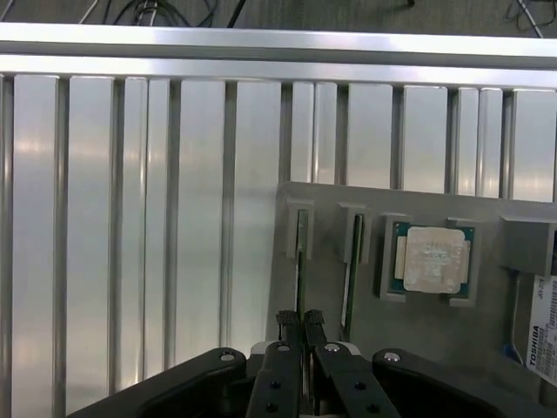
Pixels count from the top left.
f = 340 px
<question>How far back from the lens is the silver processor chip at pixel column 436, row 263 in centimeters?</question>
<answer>It's 22.4 cm away.</answer>
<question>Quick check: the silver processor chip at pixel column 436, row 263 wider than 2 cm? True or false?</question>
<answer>true</answer>
